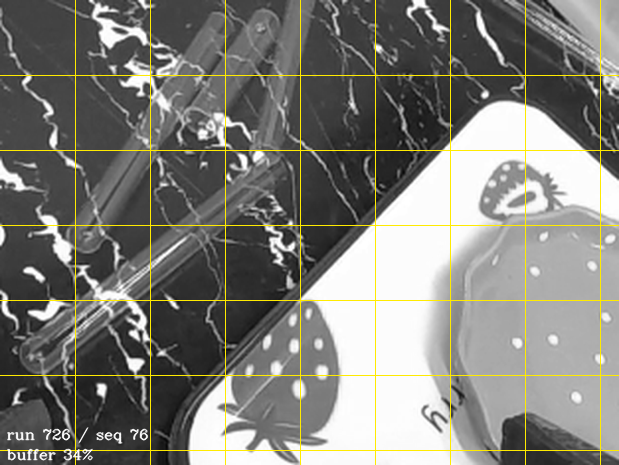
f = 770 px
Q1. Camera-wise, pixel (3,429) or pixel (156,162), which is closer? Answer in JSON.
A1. {"estimate": "pixel (3,429)"}

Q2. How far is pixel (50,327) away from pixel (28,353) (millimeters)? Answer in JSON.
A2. {"estimate_mm": 17}

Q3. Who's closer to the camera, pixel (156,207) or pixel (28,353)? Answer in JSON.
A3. {"estimate": "pixel (28,353)"}

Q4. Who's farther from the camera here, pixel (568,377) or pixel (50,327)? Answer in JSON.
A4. {"estimate": "pixel (568,377)"}

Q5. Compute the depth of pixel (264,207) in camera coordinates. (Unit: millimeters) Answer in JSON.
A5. {"estimate_mm": 443}

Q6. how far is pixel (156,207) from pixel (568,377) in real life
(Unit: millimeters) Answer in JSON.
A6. {"estimate_mm": 251}

